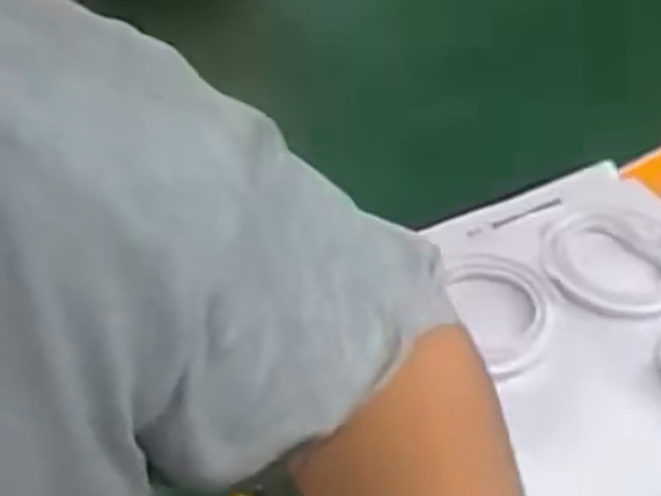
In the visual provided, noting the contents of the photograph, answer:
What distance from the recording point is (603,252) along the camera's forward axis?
2.763 feet

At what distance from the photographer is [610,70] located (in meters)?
1.82

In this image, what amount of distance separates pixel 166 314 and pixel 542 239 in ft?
2.18

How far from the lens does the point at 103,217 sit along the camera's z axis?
0.733 feet

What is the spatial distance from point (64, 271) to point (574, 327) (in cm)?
62.3

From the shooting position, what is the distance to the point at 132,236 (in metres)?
0.23

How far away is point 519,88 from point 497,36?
0.13 meters

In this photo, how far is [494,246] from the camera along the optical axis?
2.861 ft

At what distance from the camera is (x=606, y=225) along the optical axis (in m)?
0.87

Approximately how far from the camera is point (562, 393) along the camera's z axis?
764 mm

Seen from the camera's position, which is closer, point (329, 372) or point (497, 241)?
point (329, 372)

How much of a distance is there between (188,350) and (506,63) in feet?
5.56

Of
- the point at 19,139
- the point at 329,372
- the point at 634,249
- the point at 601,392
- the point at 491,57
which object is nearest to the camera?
the point at 19,139

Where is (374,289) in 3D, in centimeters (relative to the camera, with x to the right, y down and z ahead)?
(1.6, 1.5, 34.1)

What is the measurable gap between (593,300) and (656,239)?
4.35 inches

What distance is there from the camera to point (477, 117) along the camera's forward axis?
6.600 ft

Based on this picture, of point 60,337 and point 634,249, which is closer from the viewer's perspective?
point 60,337

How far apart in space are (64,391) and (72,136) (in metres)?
0.07

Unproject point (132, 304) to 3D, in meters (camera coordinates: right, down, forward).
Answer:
(-0.052, 0.015, 0.243)

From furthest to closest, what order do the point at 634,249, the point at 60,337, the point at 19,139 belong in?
1. the point at 634,249
2. the point at 60,337
3. the point at 19,139

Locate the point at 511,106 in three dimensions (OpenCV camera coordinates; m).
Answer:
(0.382, -0.300, 1.950)

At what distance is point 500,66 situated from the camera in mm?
1875

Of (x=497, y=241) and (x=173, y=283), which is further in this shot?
(x=497, y=241)
